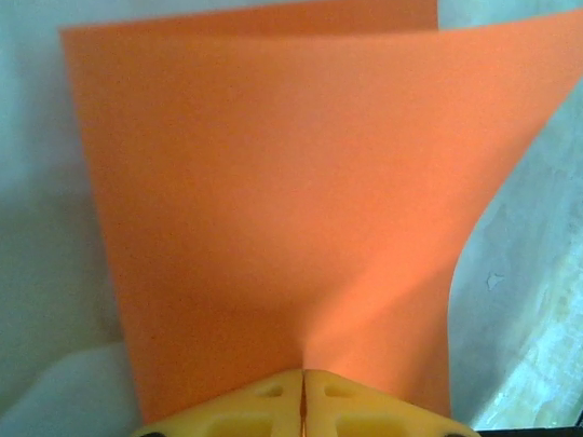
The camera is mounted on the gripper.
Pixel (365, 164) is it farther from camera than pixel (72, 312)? Yes
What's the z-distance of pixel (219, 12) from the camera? 6.7 cm
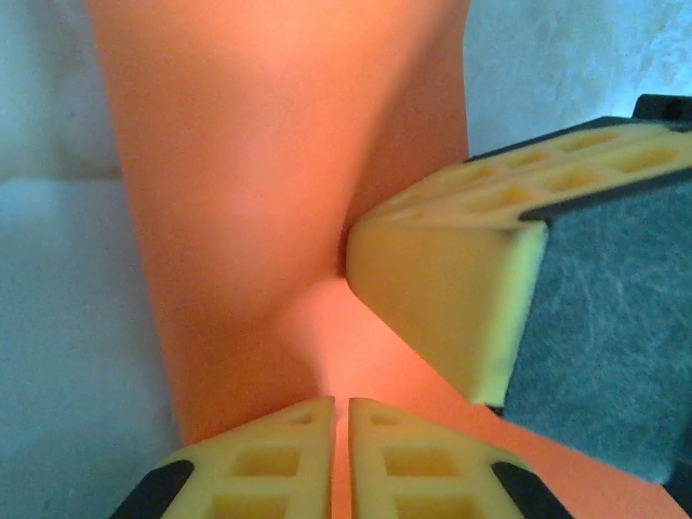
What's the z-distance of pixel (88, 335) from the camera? 6.0 cm
